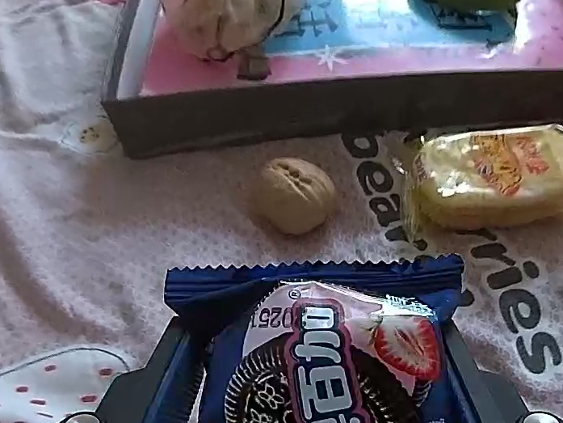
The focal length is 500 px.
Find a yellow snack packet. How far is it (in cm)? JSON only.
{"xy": [495, 175], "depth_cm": 19.6}
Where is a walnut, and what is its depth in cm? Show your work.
Location: (293, 196)
Edge pixels: (259, 171), (327, 221)
Span in pixels = √((327 − 259)² + (221 − 171)²) = 84 px
True span ≈ 3.5 cm
Distance = focal length × true span ÷ span in pixels = 500 × 3.5 ÷ 84 = 20.8 cm
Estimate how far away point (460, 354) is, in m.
0.098
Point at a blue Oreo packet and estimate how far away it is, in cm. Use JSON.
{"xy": [325, 422], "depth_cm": 9.1}
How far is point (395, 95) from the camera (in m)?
0.229
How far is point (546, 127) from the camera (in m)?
0.211
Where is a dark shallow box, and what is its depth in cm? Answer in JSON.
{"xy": [366, 115], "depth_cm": 23.8}
